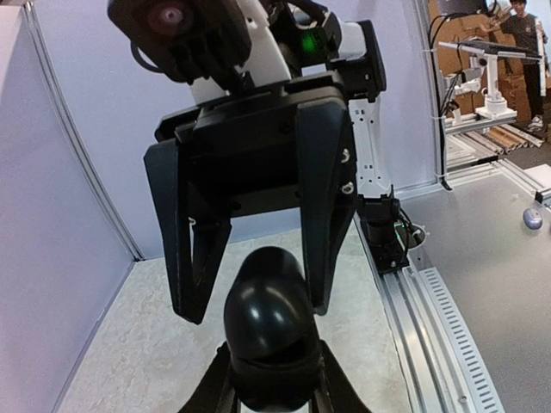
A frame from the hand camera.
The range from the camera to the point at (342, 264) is 626 mm.
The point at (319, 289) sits 94 mm from the camera.
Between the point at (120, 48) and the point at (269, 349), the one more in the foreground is the point at (269, 349).
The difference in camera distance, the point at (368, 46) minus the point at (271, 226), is -451 mm.
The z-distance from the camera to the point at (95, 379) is 488 mm.
